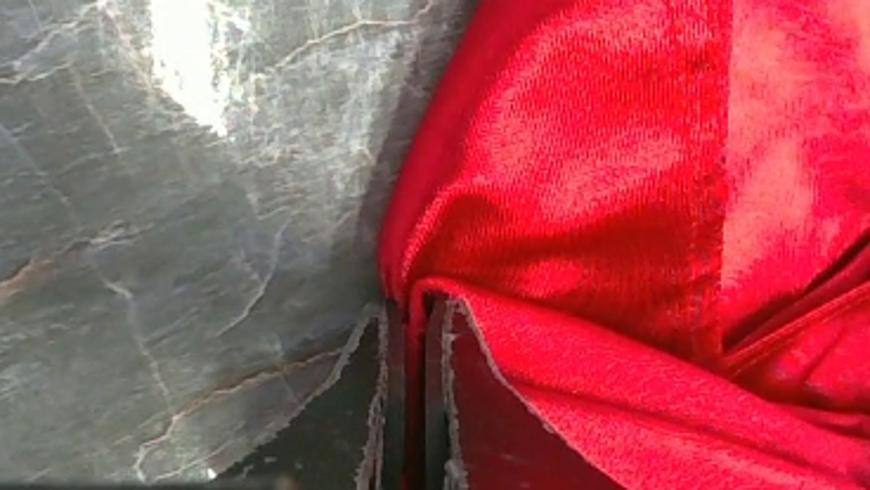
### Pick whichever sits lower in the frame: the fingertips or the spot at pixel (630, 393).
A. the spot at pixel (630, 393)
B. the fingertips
A

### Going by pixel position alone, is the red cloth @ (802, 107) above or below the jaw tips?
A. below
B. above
B

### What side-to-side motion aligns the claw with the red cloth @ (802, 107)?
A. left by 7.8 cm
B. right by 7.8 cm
B

